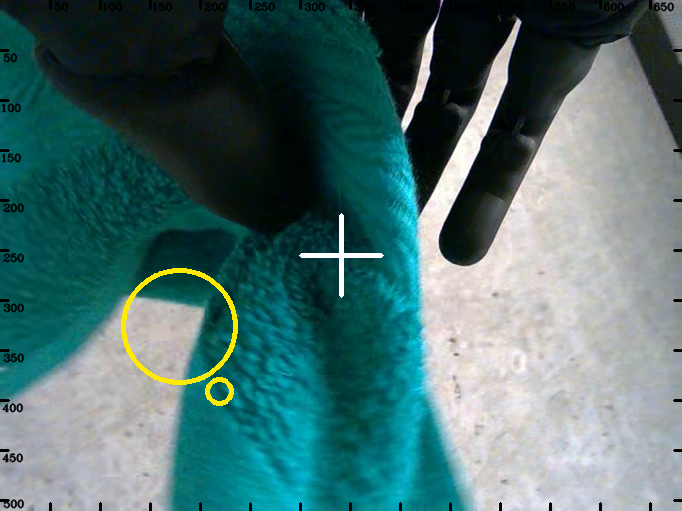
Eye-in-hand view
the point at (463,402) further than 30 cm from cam yes
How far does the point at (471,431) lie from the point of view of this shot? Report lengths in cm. approx. 67.6 cm
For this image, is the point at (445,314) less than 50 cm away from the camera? no
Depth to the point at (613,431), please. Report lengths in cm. approx. 78.7 cm
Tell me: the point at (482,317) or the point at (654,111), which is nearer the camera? the point at (482,317)
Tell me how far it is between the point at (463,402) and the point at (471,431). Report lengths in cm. approx. 4.9 cm
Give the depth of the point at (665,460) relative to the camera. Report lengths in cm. approx. 82.6 cm
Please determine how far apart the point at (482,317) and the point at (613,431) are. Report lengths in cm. approx. 36.0 cm
